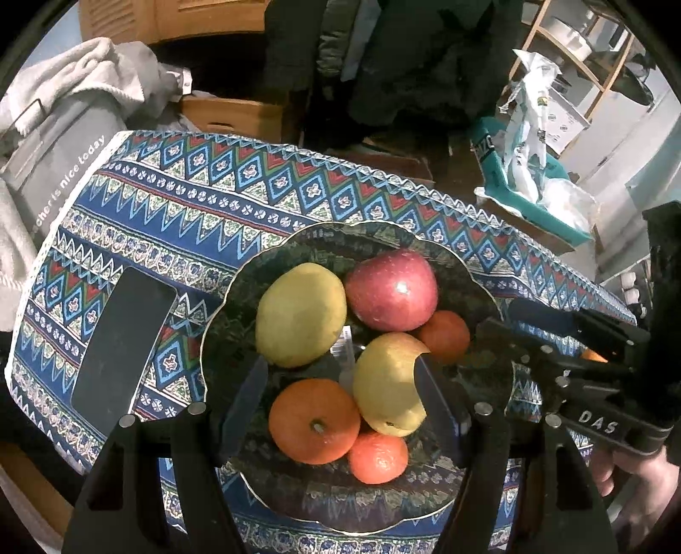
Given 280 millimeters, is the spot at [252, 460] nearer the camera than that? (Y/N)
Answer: Y
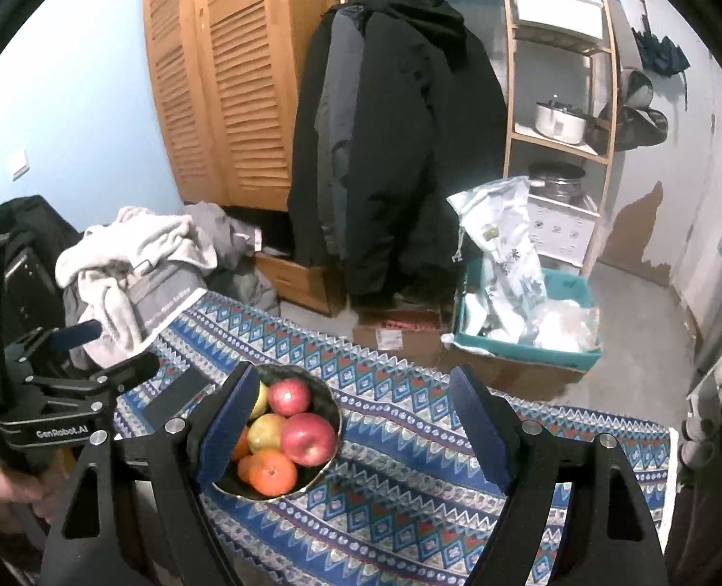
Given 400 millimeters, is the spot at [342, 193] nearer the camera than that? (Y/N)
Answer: N
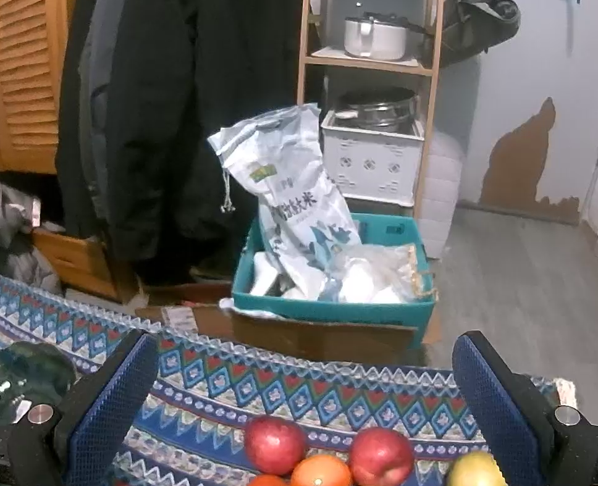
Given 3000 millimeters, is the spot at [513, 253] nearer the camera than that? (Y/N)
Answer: Y
